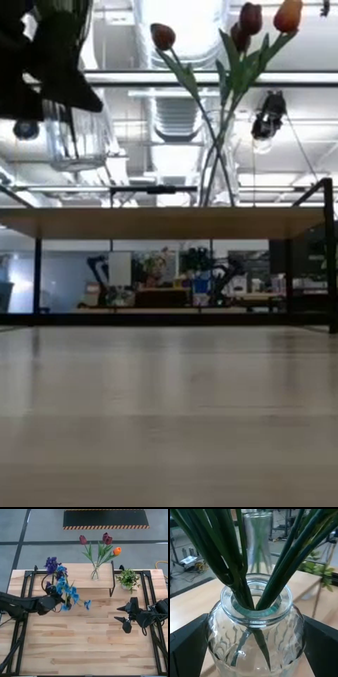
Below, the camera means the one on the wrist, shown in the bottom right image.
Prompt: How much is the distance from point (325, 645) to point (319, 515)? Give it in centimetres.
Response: 6.0

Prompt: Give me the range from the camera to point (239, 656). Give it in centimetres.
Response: 7.9

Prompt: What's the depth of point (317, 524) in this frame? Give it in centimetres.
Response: 6.1

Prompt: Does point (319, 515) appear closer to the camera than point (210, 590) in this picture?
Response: yes

